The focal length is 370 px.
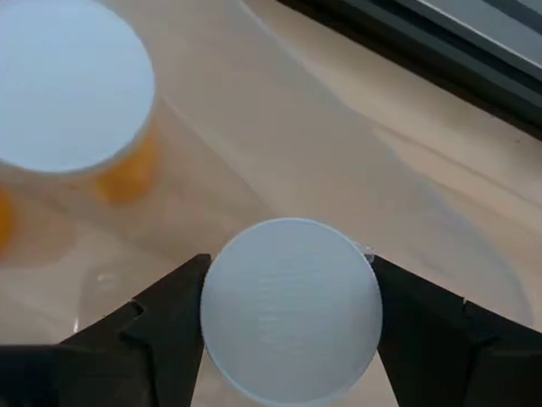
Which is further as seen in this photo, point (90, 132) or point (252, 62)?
point (252, 62)

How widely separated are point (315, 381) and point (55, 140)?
8.5 cm

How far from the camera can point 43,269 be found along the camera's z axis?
0.472 ft

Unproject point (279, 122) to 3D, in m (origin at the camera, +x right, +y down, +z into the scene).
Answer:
(0.004, -0.038, 0.175)

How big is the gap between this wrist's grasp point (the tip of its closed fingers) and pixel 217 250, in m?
0.059

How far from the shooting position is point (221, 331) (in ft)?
0.290

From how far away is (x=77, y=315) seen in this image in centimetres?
14.4

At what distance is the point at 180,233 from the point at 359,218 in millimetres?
84

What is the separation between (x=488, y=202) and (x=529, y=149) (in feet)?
0.136

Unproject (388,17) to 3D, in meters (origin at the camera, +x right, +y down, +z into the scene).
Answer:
(0.057, -0.090, 0.180)

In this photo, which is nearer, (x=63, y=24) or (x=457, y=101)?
(x=63, y=24)

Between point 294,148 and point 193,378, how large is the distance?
115 mm

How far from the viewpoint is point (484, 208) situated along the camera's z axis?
7.56 inches

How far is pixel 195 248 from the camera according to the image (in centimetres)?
15.9

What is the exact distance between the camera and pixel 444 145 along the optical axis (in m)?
0.192

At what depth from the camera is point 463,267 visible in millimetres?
184

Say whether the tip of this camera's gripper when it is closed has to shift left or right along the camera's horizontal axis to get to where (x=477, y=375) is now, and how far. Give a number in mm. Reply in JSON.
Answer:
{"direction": "right", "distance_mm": 28}

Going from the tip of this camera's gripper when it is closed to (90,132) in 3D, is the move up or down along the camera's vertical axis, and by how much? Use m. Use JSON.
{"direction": "up", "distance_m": 0.037}

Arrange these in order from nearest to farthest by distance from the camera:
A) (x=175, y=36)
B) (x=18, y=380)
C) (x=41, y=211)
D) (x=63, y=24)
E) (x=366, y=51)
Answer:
(x=18, y=380) < (x=63, y=24) < (x=41, y=211) < (x=175, y=36) < (x=366, y=51)

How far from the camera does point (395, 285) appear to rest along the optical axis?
86mm

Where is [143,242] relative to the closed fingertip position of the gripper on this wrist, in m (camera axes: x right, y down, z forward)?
(-0.060, -0.002, 0.045)

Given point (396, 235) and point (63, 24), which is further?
point (396, 235)

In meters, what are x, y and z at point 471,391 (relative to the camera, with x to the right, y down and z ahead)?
(0.033, 0.031, 0.062)

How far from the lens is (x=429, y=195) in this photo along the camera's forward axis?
0.611ft

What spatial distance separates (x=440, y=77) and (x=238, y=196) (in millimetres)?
125

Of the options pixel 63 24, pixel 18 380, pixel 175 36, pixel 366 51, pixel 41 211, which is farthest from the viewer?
pixel 366 51
